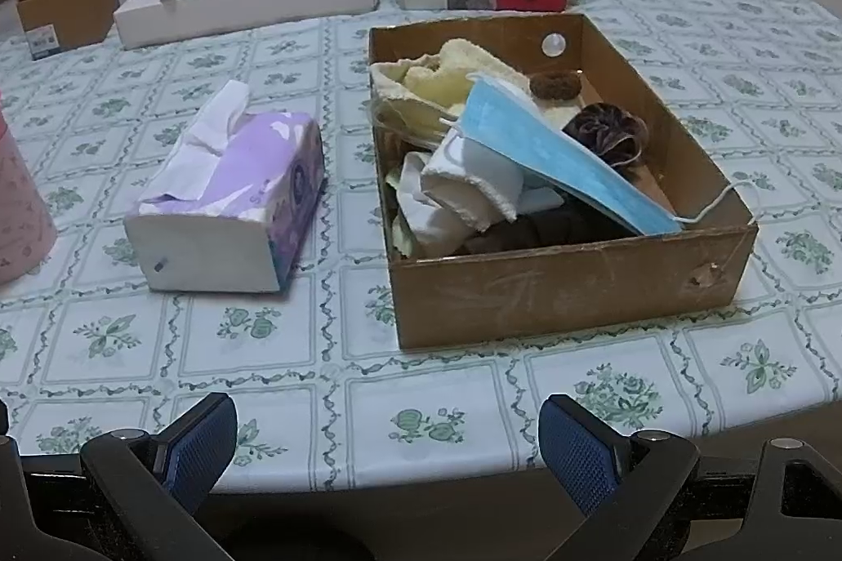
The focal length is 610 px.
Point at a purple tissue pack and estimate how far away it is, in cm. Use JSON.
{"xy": [236, 207], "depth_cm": 34.5}
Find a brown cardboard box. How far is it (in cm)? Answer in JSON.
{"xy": [552, 287], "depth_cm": 31.6}
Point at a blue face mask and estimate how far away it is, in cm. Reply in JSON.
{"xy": [545, 149], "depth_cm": 35.4}
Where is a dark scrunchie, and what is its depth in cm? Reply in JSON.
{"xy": [609, 130], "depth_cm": 42.8}
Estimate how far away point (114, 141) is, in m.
0.562
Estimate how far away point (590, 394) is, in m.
0.310
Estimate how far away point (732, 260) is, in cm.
31.1
